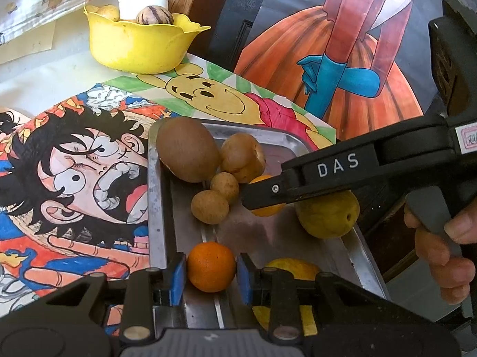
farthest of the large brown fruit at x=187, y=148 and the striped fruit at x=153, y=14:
striped fruit
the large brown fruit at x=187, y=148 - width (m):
0.066
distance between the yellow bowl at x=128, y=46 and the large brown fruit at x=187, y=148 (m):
0.226
